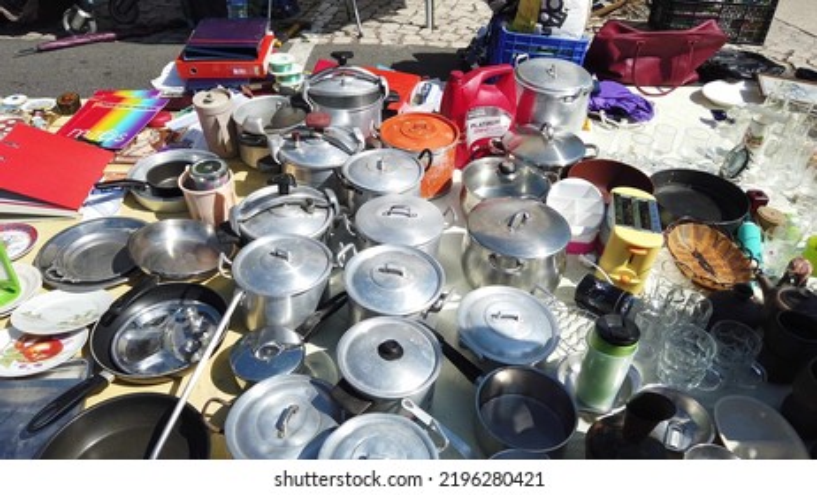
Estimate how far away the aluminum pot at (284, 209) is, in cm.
165.1
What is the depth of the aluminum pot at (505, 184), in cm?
188.5
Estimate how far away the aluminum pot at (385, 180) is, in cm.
178.7
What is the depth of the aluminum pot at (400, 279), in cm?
142.4
